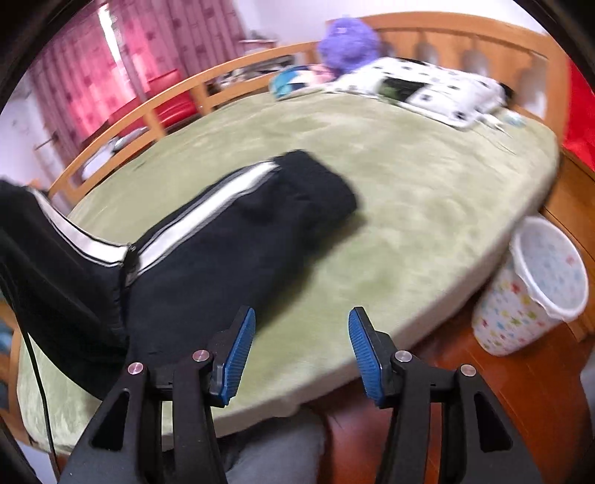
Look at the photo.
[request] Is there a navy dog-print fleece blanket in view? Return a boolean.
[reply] false
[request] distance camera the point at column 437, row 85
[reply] around 43.4 cm
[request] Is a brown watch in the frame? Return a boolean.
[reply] false
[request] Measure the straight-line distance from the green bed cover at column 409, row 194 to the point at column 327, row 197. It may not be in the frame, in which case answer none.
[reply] around 12.9 cm
